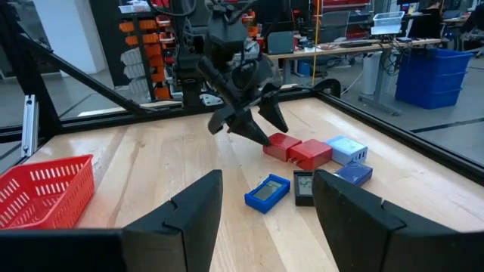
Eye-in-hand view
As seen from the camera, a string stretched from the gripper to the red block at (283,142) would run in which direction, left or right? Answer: right
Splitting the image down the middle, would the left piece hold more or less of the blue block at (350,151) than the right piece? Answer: less
